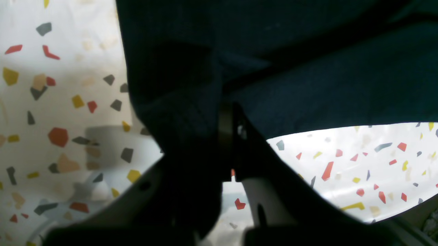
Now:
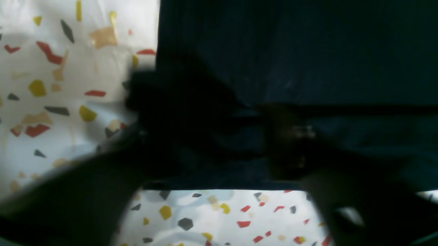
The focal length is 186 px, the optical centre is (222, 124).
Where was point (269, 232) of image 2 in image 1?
hidden
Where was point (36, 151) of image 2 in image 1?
out of view
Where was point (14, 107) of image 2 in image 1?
out of view
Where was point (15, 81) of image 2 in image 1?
out of view
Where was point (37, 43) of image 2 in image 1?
out of view
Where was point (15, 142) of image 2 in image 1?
out of view
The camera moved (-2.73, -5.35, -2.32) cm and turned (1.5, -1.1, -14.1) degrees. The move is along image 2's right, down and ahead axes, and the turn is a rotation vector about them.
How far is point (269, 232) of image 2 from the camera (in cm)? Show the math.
Same point in image 1: hidden, so can't triangulate
Estimated depth ~ 19.3 cm
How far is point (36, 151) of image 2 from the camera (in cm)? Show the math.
Same point in image 1: out of view, so can't triangulate
Estimated depth ~ 14.3 cm
